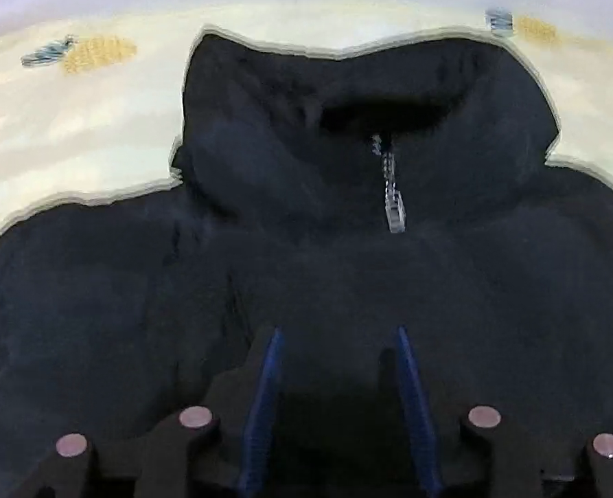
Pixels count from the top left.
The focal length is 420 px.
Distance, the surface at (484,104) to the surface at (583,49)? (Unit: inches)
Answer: About 23.9 inches apart.
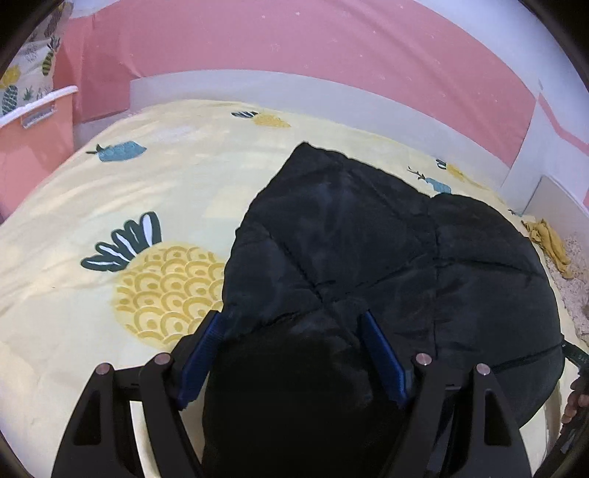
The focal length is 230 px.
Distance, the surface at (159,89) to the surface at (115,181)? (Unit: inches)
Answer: About 24.5 inches apart.
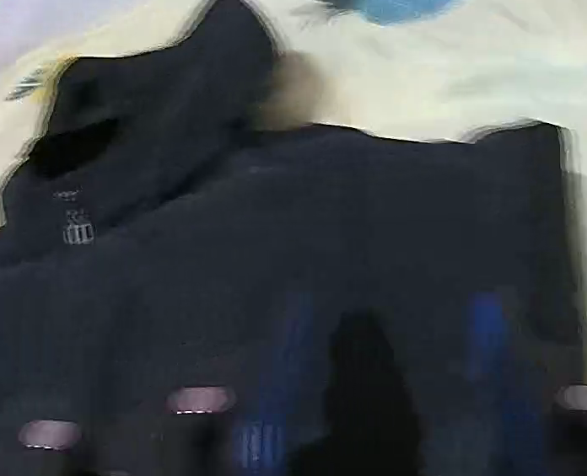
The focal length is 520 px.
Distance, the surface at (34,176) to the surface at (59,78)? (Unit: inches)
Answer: About 6.5 inches apart.
